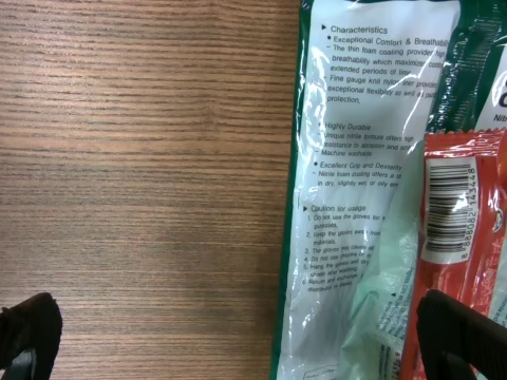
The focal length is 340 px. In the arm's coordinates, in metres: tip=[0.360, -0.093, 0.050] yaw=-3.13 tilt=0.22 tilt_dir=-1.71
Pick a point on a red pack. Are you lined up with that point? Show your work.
Red pack: at (467, 157)
Where the gripper would land: (233, 234)
Offset right in the image ≈ 0.066 m
Offset up in the image ≈ 0.042 m
Image right, in the arm's axes = (cos(yaw), sin(yaw)) = (cos(-3.13), sin(-3.13)) = (-1.000, -0.012)
Image up, in the arm's axes = (-sin(yaw), cos(yaw)) = (0.012, -1.000)
Move = offset right * image right + offset up * image up = 0.066 * (-1.000, -0.012) + 0.042 * (0.012, -1.000) = (-0.065, -0.043) m
Goal = tip + move = (0.360, -0.093) + (-0.065, -0.043) = (0.295, -0.136) m
Length of the move = sqrt((-0.065)^2 + (-0.043)^2) = 0.078 m
Lined up (within 0.02 m)? 0.078 >= 0.02, so no
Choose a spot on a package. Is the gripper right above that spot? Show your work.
Package: at (373, 42)
Where the gripper would land: (233, 234)
Offset right in the image ≈ 0.050 m
Offset up in the image ≈ 0.078 m
Image right, in the arm's axes = (cos(yaw), sin(yaw)) = (cos(-3.13), sin(-3.13)) = (-1.000, -0.012)
Image up, in the arm's axes = (-sin(yaw), cos(yaw)) = (0.012, -1.000)
Move = offset right * image right + offset up * image up = 0.050 * (-1.000, -0.012) + 0.078 * (0.012, -1.000) = (-0.049, -0.079) m
Goal = tip + move = (0.360, -0.093) + (-0.049, -0.079) = (0.311, -0.172) m
Length of the move = sqrt((-0.049)^2 + (-0.079)^2) = 0.093 m
Lined up (within 0.02 m)? 0.093 >= 0.02, so no
